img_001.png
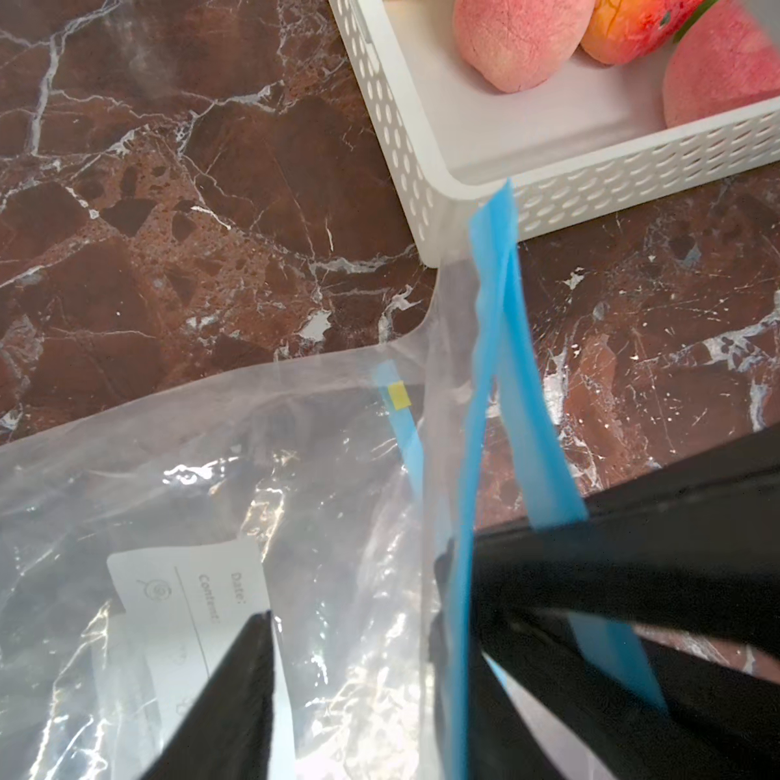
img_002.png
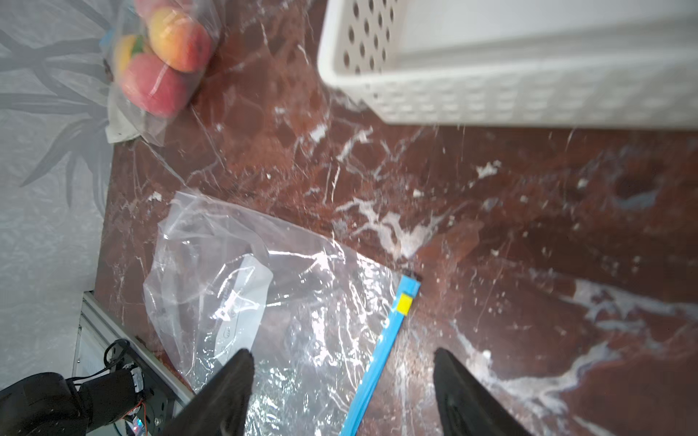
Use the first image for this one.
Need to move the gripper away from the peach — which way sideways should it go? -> Left
